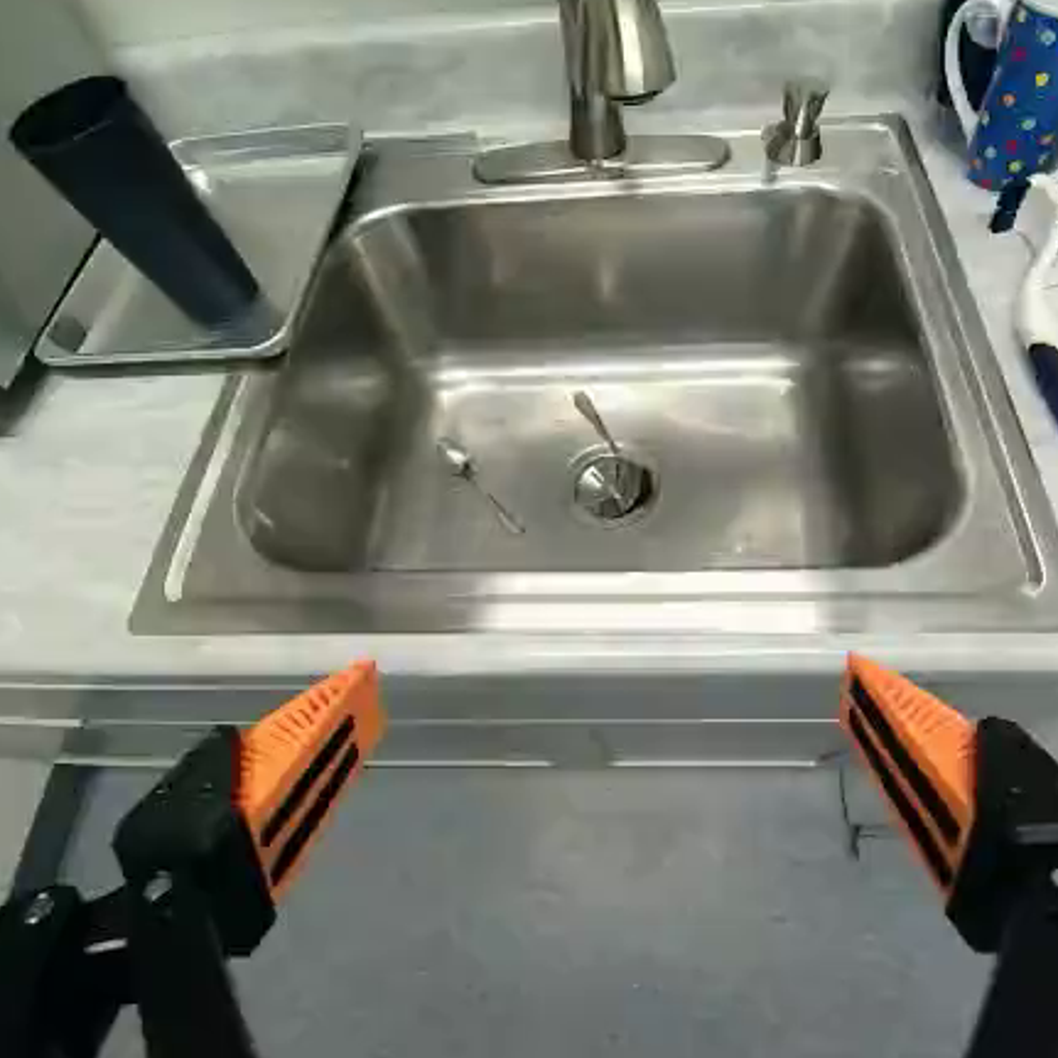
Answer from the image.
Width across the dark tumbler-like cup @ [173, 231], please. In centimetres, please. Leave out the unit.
7.6
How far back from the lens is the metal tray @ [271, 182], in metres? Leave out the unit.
0.621
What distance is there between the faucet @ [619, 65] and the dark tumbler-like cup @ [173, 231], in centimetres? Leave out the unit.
36.9
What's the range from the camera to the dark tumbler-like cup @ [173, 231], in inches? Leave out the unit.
17.9
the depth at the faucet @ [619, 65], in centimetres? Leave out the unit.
33.8
